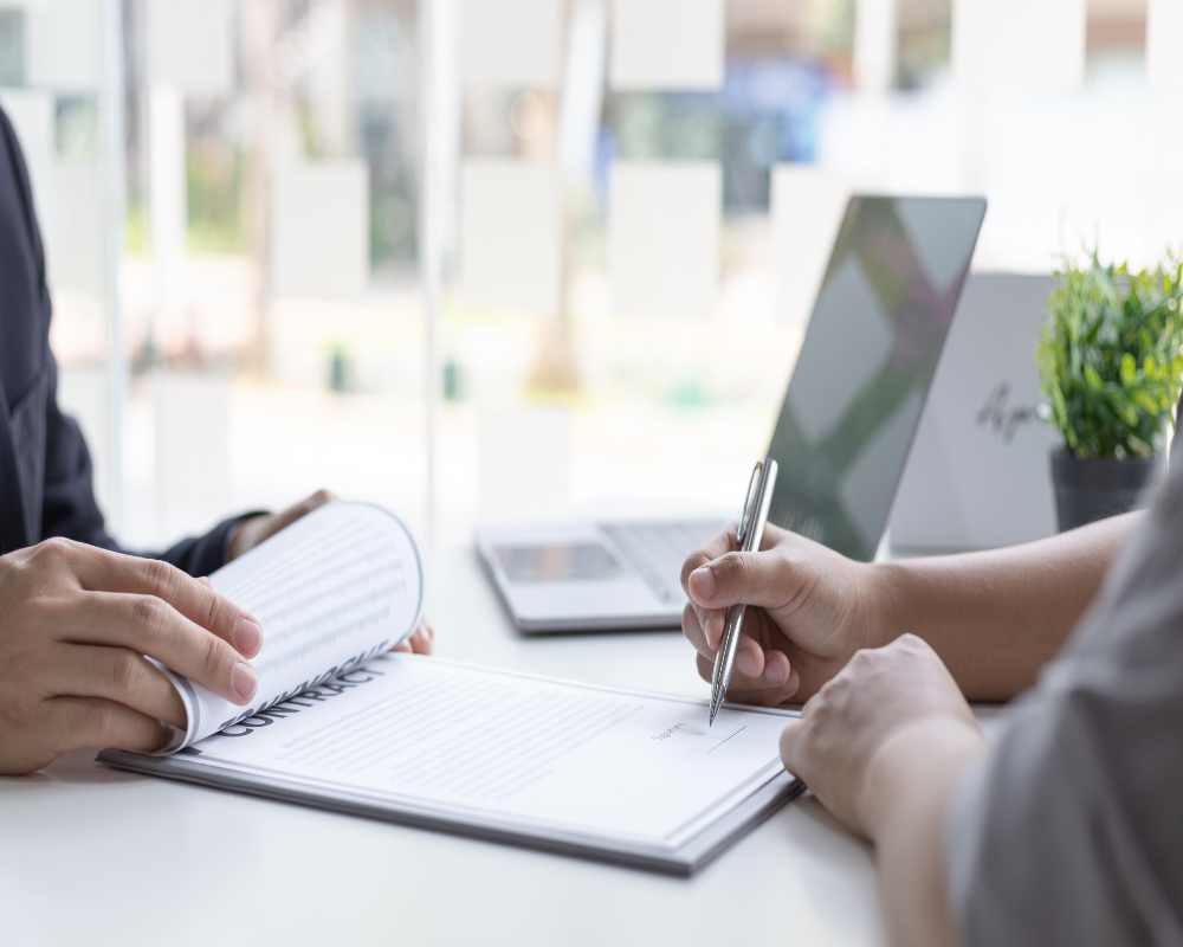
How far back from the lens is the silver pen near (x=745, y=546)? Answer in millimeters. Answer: It's 852 mm away.
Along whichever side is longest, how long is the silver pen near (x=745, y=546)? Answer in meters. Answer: Roughly 0.131 m at its longest.
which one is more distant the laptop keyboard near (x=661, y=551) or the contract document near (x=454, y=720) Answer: The laptop keyboard is the farther one.
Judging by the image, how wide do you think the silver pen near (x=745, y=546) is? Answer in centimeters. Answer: Around 0.8 cm across.
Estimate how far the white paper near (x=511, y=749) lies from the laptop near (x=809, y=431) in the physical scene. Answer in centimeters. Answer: It's about 39.8 cm.
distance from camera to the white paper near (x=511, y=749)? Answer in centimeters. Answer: 77.0 cm, roughly.
